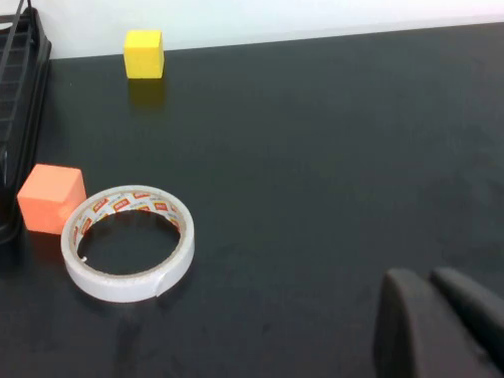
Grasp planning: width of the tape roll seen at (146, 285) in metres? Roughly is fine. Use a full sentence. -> The width of the tape roll seen at (146, 285) is 0.09 metres.
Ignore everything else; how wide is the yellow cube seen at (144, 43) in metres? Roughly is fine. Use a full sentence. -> Measured across, the yellow cube seen at (144, 43) comes to 0.04 metres.
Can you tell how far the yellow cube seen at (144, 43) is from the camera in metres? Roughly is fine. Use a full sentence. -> The z-distance from the camera to the yellow cube seen at (144, 43) is 0.60 metres.
